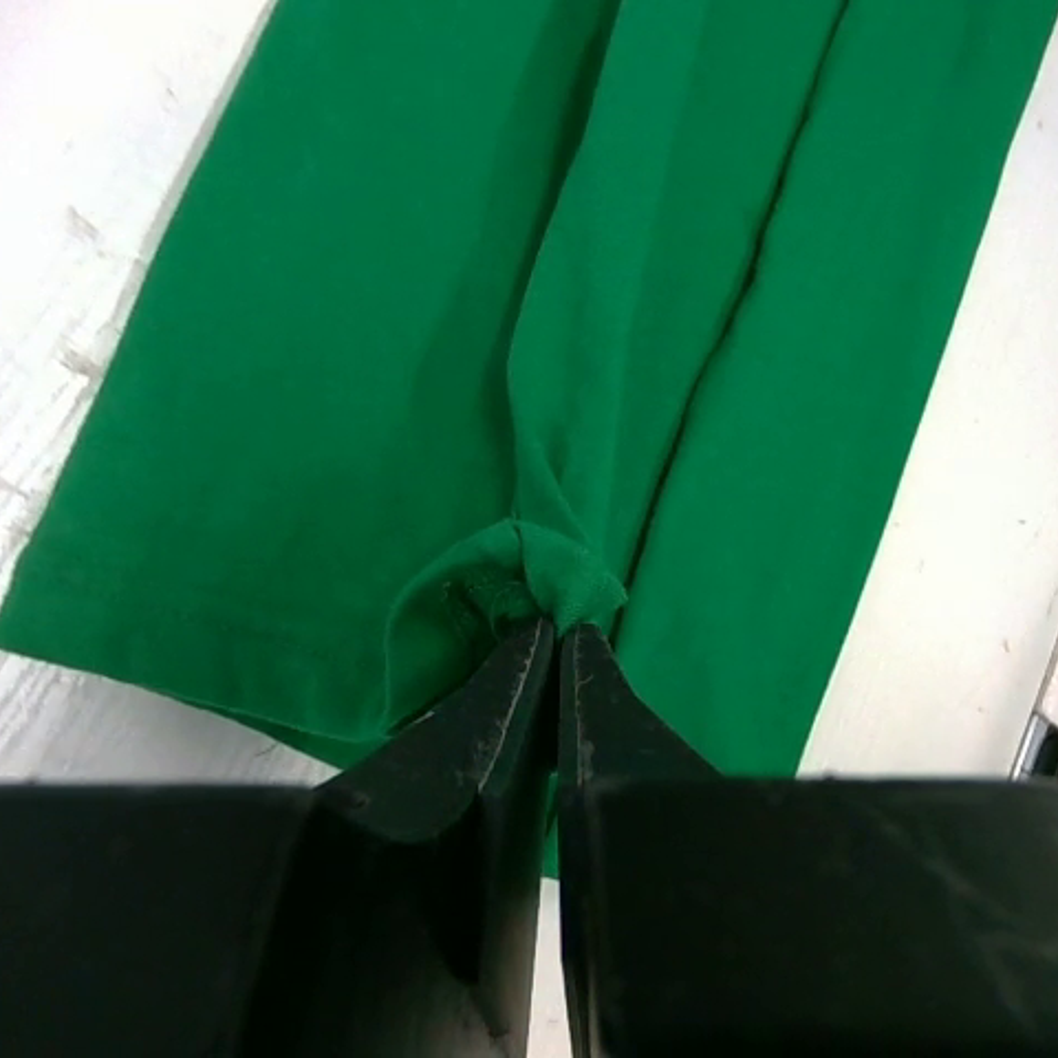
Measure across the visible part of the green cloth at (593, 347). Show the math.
Real span ≈ 22.5 cm
Opposite edges: (179, 207), (904, 452)
Span in pixels = √((904 - 179)² + (452 - 207)²) = 765 px
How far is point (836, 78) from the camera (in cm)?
27.6
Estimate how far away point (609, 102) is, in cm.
23.4
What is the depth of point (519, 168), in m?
0.228
